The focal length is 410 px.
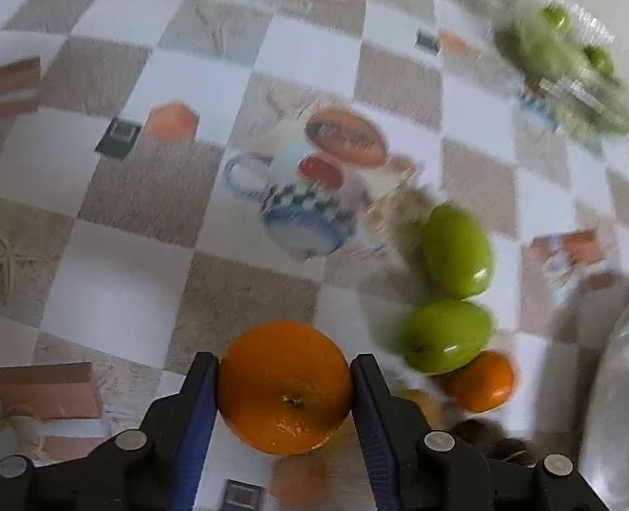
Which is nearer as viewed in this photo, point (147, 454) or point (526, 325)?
point (147, 454)

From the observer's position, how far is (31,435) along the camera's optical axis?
149 mm

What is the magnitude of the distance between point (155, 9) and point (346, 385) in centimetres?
27.5

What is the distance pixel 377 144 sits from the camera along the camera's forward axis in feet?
0.815

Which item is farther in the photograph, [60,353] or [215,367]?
[60,353]

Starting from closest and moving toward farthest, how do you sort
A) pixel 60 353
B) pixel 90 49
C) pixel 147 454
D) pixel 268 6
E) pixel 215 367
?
1. pixel 147 454
2. pixel 215 367
3. pixel 60 353
4. pixel 90 49
5. pixel 268 6

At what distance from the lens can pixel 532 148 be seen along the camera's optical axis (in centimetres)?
29.1

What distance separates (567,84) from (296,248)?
31.0 centimetres

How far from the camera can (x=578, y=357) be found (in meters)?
0.248

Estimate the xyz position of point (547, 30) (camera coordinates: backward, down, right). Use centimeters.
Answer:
(-29.4, -20.7, 22.2)

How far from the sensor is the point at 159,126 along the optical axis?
0.213m

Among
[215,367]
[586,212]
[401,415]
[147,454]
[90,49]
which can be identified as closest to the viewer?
[147,454]

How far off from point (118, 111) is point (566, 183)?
1.107 ft

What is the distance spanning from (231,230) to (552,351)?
22.5 cm

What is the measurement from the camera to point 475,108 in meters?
0.285

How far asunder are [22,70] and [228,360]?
242mm

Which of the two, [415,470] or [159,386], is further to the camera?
[159,386]

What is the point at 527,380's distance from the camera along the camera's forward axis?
23.1cm

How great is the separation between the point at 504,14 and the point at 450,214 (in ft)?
1.025

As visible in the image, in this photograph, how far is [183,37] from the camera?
0.235m

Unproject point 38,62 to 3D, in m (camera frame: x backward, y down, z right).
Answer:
(-0.204, -0.130, -0.180)

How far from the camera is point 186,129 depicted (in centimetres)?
21.7

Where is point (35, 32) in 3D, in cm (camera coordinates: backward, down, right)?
(-20.9, -16.1, -19.5)
